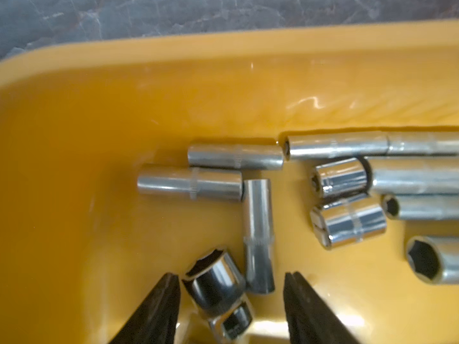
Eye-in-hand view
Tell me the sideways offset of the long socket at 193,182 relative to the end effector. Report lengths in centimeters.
1.7 cm to the left
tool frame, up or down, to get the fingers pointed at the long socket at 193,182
Up
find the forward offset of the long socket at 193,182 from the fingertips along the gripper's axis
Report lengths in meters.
About 0.022 m
